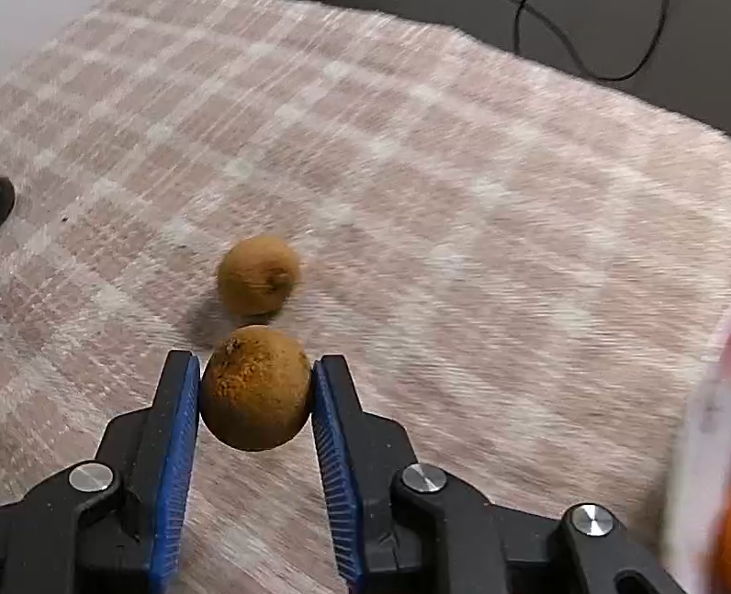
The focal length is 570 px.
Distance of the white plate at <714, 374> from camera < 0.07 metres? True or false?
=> false
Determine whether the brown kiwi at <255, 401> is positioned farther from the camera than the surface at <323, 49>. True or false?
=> false
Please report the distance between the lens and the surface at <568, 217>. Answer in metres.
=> Estimated at 0.208 metres.
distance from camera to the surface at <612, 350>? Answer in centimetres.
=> 17.7 centimetres from the camera.
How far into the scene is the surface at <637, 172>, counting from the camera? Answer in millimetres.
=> That's 219 millimetres.
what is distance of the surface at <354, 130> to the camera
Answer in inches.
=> It's 9.4 inches away.
